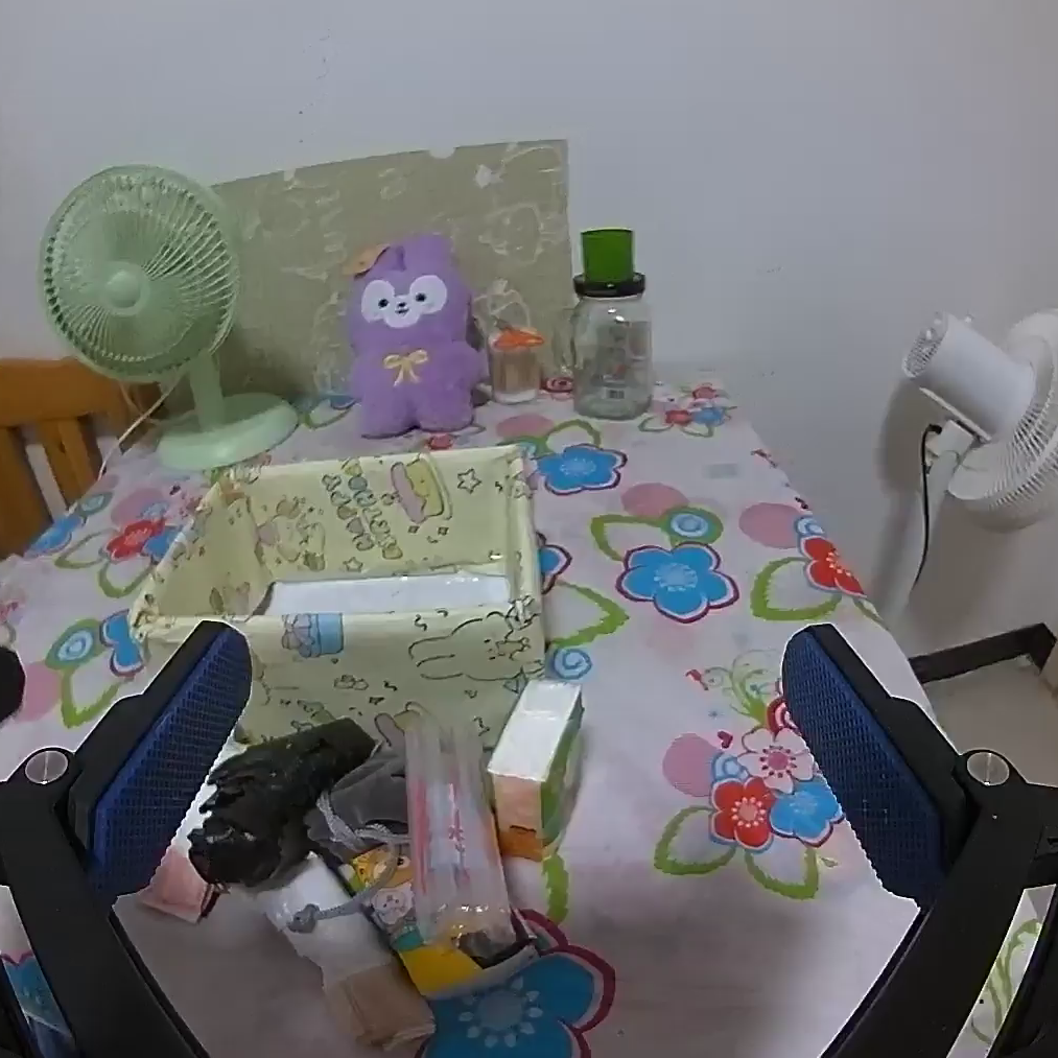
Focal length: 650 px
[INFO] farther of the green desk fan and the green lid: The green lid
[INFO] farther of the purple plush animal and the pale yellow cartoon-print box: The purple plush animal
[INFO] width across the purple plush animal: 4.9 inches
